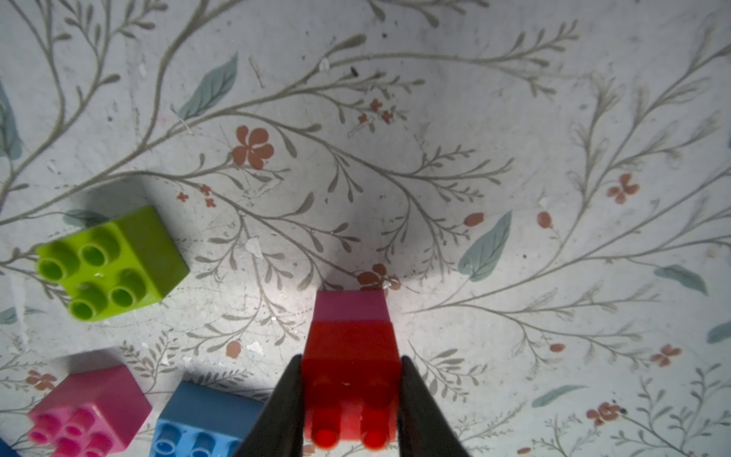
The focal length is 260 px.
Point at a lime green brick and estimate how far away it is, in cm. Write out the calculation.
Location: (118, 265)
Edges: (96, 226), (128, 310)
Size in pixels = √((128 - 96)² + (310 - 226)²) = 90 px
Real size ≈ 3.0 cm
Distance = focal length · real size / size in pixels = 260 · 3.0 / 90 = 8.7 cm
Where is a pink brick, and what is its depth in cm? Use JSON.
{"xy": [92, 413], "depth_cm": 11.6}
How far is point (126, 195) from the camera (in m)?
0.103
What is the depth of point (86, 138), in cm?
9.5
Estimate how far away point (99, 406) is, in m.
0.117
